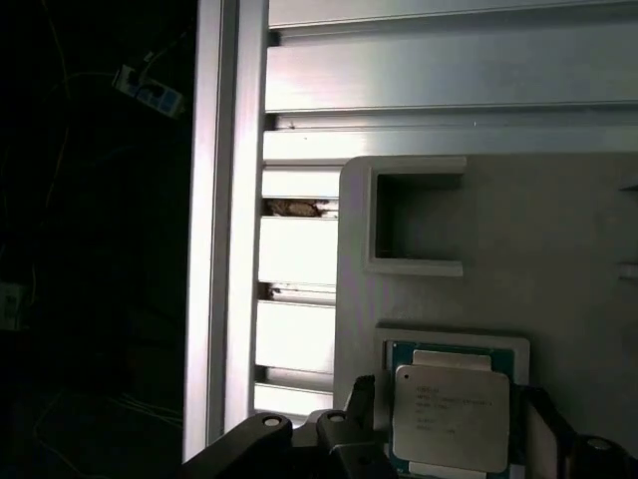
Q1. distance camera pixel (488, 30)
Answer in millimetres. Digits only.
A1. 162

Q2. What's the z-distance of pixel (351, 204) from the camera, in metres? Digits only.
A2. 0.170

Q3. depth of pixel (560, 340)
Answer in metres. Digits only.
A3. 0.150

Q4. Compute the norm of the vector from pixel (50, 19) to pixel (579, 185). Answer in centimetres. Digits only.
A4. 147.1

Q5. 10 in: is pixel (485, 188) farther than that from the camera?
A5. No.

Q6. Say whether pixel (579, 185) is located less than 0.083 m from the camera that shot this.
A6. No.

